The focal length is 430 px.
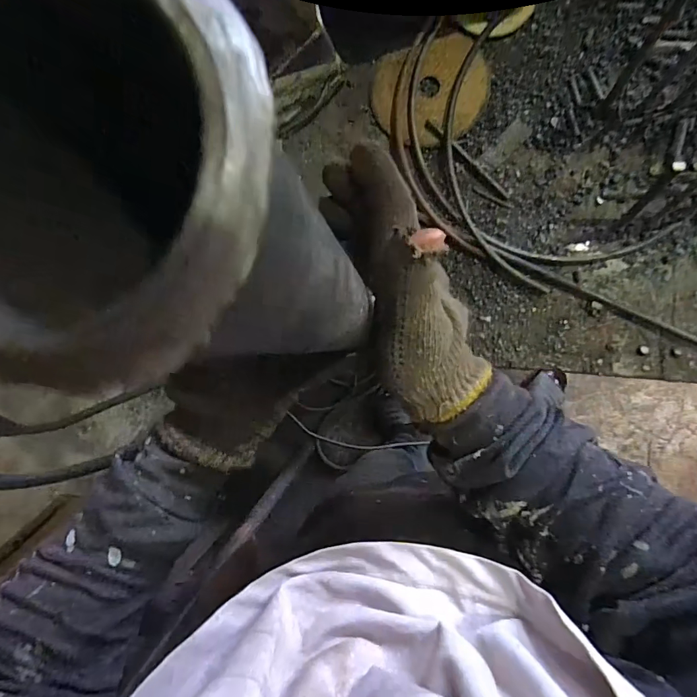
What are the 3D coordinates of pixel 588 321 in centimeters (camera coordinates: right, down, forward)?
(17.9, -2.0, 31.8)

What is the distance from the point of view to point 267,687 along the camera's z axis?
0.195 m

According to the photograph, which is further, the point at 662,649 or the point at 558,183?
the point at 558,183

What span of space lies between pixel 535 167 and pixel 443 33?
12.2 centimetres

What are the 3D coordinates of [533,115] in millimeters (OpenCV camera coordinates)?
(140, -176, 321)

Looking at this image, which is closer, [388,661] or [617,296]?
[388,661]

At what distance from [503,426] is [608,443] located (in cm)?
112.7

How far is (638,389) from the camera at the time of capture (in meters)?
1.159

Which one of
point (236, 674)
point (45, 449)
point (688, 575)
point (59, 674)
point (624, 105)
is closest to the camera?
point (236, 674)

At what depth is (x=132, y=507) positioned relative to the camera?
27.1 cm

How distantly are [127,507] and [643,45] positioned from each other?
475mm

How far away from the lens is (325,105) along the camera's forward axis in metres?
0.338

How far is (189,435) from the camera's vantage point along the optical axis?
0.286m

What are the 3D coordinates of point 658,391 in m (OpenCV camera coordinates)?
(0.836, 0.115, 1.147)

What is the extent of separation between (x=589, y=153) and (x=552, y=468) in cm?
23.4

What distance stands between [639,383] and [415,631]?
1.198 meters

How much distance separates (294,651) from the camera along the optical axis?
0.759ft

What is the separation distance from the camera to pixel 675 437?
1.144 m

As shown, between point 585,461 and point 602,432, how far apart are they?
1101 millimetres

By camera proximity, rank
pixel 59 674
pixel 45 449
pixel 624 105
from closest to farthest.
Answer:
1. pixel 59 674
2. pixel 624 105
3. pixel 45 449

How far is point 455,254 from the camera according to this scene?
33.1cm

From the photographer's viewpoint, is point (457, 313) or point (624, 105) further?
point (624, 105)

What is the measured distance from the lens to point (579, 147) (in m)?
0.318
